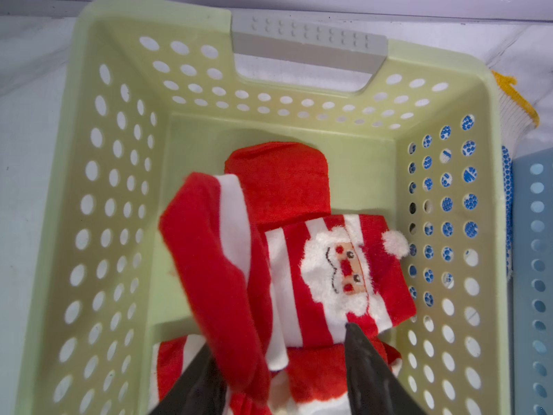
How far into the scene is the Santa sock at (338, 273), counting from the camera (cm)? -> about 15.2 cm
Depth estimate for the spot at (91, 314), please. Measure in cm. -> about 12.0 cm
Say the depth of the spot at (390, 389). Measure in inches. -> about 2.4 in
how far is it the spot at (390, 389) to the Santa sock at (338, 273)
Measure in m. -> about 0.091 m
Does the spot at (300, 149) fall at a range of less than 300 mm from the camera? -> yes
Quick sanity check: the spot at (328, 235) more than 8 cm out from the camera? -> yes
